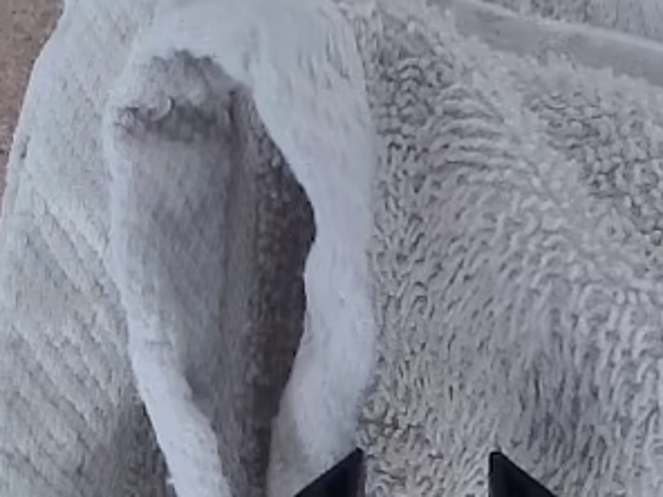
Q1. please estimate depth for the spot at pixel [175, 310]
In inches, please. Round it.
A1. Somewhere near 5 in.

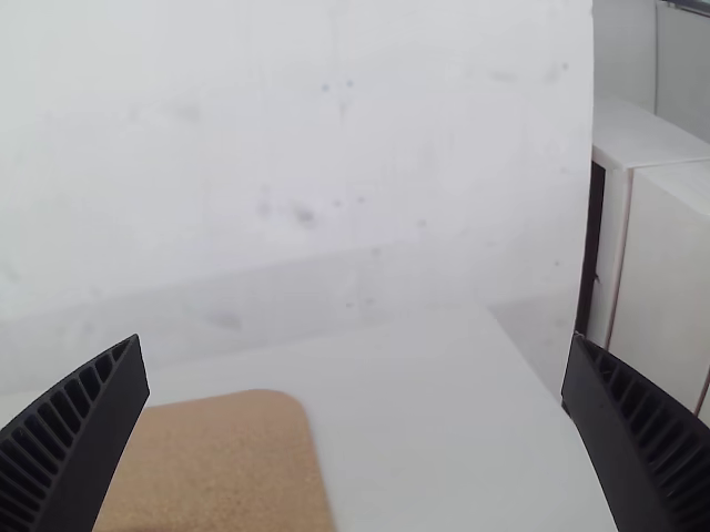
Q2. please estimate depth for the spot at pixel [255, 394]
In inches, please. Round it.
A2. Somewhere near 19 in.

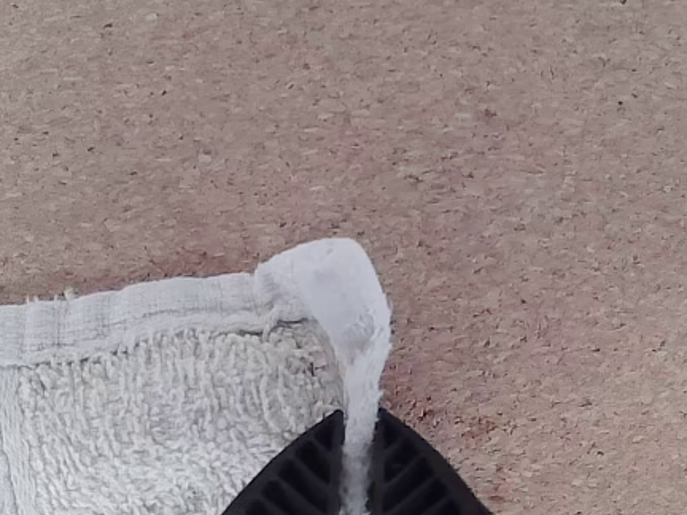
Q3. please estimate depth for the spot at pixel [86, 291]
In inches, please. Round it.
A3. Somewhere near 5 in.

